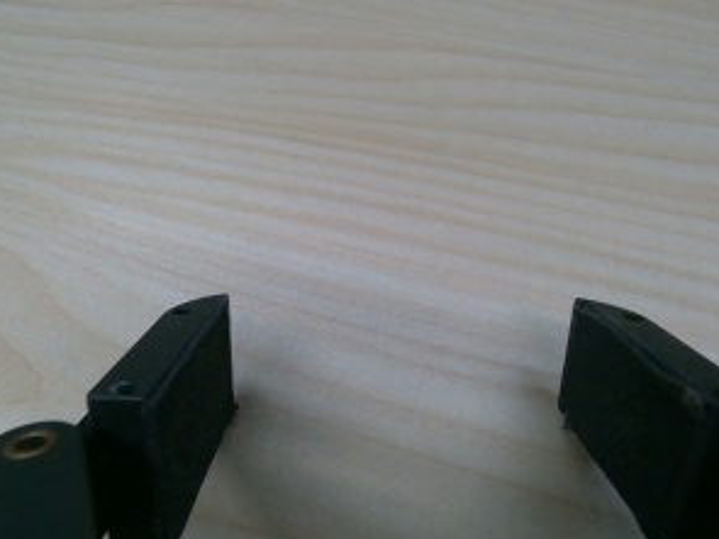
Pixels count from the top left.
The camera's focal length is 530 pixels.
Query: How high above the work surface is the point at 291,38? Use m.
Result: approx. 0.000 m
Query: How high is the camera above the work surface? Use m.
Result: approx. 0.102 m
